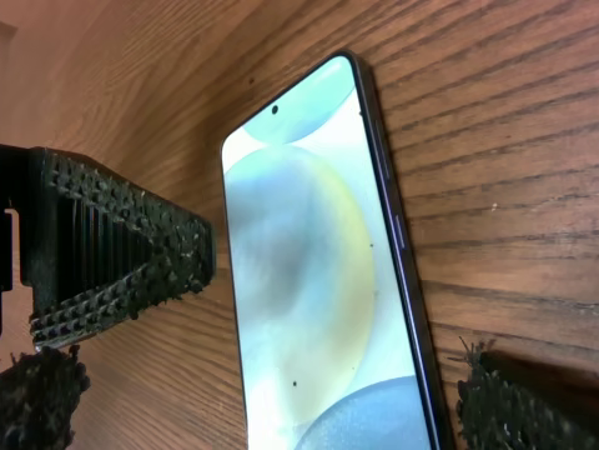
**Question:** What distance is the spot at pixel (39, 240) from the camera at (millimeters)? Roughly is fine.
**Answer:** 124 mm

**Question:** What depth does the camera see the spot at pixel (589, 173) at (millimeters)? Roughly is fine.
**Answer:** 90 mm

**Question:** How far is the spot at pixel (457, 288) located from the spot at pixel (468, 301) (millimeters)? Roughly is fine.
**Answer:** 4 mm

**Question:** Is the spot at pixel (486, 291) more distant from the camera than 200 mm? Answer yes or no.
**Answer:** no

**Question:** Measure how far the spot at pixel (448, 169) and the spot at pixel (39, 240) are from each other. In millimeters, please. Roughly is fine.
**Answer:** 126 mm

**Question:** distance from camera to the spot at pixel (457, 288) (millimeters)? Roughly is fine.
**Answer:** 107 mm

